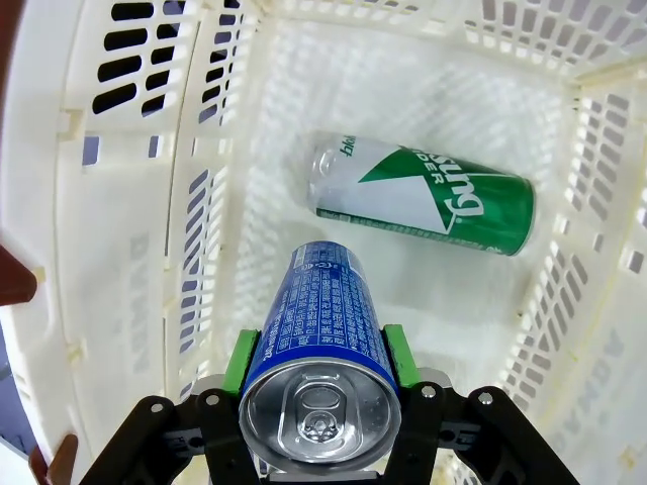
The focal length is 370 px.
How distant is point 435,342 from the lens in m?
0.272

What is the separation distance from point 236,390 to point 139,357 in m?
0.089

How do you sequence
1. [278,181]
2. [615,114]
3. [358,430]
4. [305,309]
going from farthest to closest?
[278,181]
[615,114]
[305,309]
[358,430]

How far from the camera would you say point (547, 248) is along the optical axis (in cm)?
23.1

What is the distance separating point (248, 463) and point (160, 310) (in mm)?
129

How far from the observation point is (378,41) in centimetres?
22.0

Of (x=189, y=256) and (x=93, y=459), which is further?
(x=189, y=256)

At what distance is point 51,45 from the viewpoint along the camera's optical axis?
0.225 ft

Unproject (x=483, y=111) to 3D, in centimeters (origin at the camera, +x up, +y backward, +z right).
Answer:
(9.4, -22.3, 11.0)

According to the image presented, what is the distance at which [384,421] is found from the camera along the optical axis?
10.8cm

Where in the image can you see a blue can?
(321,354)

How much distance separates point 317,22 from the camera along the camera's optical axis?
0.220 metres

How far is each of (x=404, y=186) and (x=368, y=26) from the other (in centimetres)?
11.8

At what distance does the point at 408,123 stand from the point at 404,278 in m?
0.109

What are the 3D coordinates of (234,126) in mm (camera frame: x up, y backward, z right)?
(83, -235, -60)

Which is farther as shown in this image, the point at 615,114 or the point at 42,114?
the point at 615,114

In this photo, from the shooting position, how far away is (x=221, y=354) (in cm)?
30.0

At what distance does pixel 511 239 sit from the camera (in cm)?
19.6
